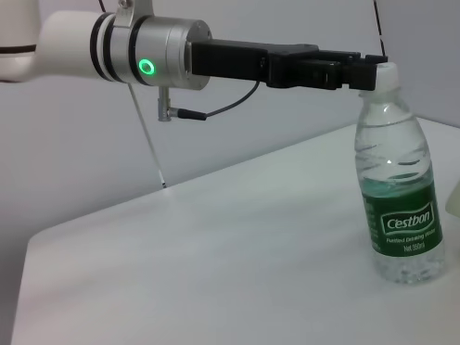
Input: How long does the bottle near (394,169) measure from end to end? I need it in inches.
Output: 7.1 in.
Input: Give the 3D distance separating the green label near (404,226) and the bottle near (394,169). I need it in inches.
Output: 1.9 in.
Input: What would you say the width of the green label is? I need it in inches.
Output: 2.2 in.
Input: Would the bottle near (394,169) make it through a 0.9 in-wide passage?
Output: No.
Input: What's the camera's distance to the bottle near (394,169)? I need it in inches.
Output: 17.0 in.
